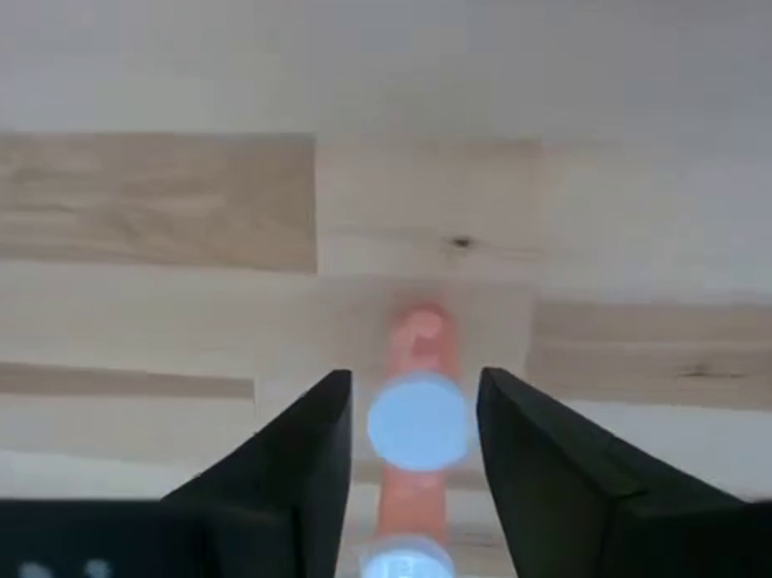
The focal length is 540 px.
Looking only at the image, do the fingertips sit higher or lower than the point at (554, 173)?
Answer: Lower
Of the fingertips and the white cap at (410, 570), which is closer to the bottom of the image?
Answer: The white cap at (410, 570)
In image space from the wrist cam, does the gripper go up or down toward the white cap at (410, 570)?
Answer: Down
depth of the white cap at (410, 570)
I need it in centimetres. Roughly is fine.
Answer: About 15 centimeters
